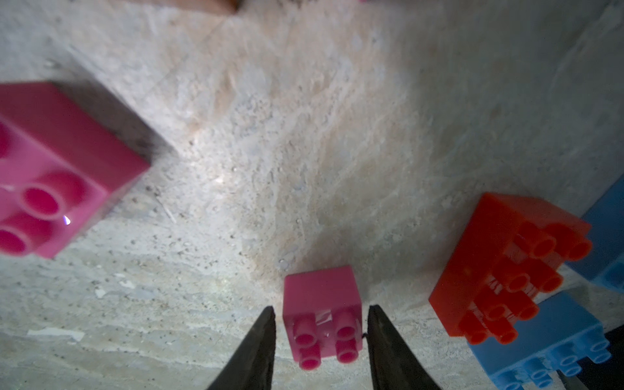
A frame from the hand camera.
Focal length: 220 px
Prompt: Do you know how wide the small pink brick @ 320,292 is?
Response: Approx. 3 cm

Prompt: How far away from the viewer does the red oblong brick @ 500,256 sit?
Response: Approx. 8 cm

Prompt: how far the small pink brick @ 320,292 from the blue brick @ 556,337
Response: Approx. 14 cm

